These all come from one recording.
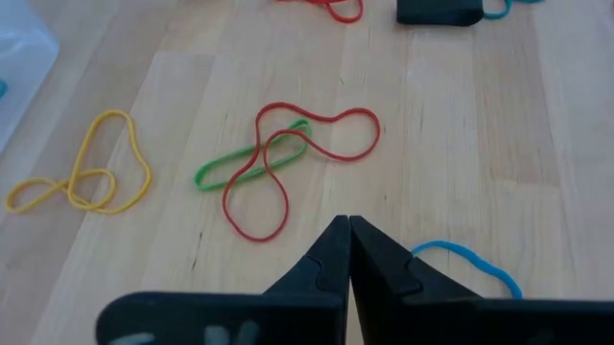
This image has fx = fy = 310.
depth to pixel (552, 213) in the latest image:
17.9 cm
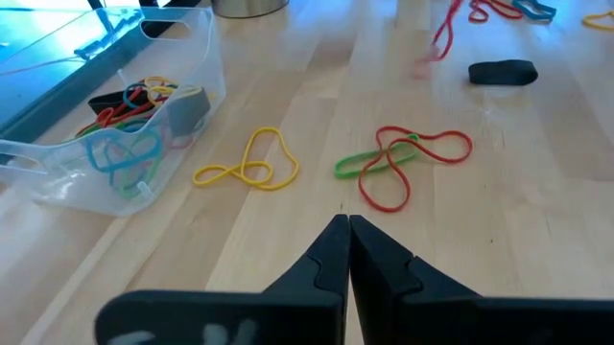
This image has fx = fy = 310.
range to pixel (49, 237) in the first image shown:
17.8 cm
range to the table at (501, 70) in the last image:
31.2 cm
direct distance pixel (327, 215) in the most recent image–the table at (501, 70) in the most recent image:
24.3 cm
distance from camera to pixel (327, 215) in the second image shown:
22.3 cm
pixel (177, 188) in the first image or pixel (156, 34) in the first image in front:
pixel (177, 188) in the first image
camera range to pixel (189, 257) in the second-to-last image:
17.3 cm
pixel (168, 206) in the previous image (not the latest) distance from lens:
18.4 cm
